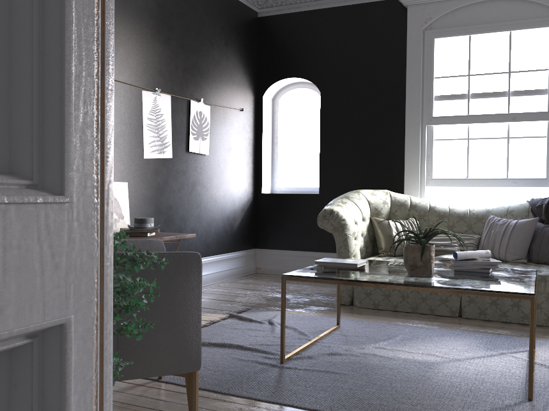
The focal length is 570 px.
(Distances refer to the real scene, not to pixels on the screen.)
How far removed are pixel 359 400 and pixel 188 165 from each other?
153 inches

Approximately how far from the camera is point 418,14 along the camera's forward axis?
21.7 feet

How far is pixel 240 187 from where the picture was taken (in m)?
7.33

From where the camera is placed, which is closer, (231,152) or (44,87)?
(44,87)

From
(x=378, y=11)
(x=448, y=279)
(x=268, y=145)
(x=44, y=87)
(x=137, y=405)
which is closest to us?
(x=44, y=87)

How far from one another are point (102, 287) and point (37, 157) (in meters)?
0.22

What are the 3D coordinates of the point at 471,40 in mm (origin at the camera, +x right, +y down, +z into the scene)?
(2243, -1875, 6416)

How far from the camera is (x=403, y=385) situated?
123 inches

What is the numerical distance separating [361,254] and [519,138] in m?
2.29

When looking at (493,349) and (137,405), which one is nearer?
(137,405)

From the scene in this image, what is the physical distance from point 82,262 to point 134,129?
4.82m

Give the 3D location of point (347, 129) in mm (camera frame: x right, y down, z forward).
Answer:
(928, -956, 7147)

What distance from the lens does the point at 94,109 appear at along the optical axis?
0.82 meters

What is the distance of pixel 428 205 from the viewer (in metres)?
6.12

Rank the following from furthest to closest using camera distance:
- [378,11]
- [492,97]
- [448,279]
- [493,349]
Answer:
[378,11] > [492,97] > [493,349] > [448,279]

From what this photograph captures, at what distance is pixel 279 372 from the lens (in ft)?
11.0

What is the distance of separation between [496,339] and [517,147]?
2.85 meters

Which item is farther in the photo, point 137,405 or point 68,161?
point 137,405

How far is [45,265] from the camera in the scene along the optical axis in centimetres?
74

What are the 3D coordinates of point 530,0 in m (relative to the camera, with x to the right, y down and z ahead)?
(2.78, -2.23, 6.12)

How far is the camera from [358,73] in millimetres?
7083

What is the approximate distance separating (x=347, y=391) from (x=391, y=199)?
3.43m

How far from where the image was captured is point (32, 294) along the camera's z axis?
0.72 meters
